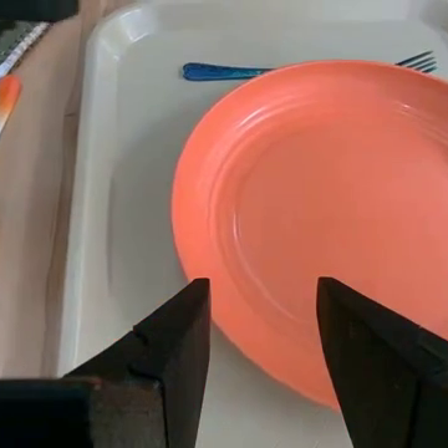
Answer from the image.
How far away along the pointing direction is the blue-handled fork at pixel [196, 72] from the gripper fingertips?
Roughly 25.7 centimetres ahead of the tips.
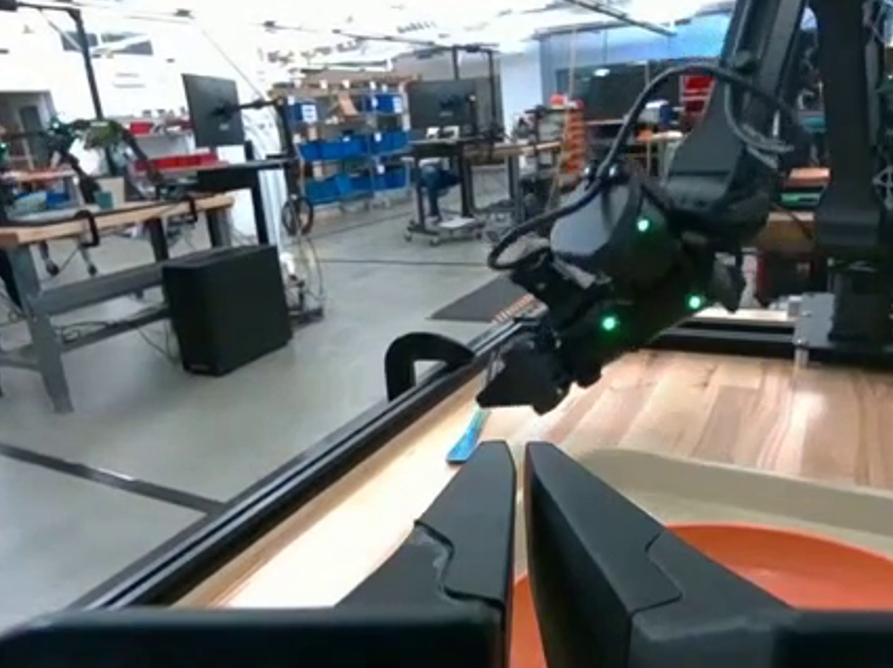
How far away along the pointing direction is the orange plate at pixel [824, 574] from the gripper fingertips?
Roughly 20.2 centimetres ahead of the tips.
